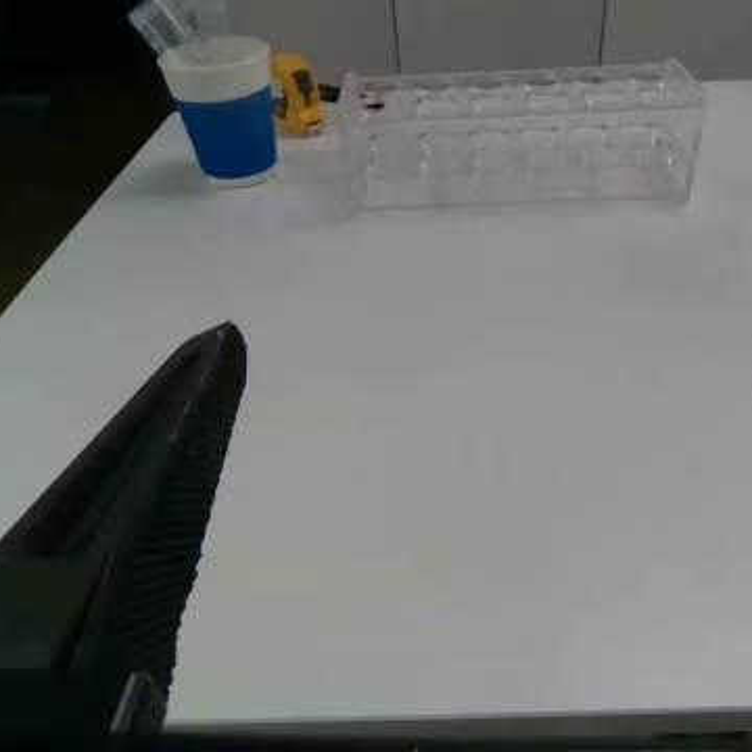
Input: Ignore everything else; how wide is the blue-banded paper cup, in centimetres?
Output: 6.1
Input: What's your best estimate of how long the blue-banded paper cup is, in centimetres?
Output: 10.4
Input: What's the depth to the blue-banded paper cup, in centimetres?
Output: 45.9
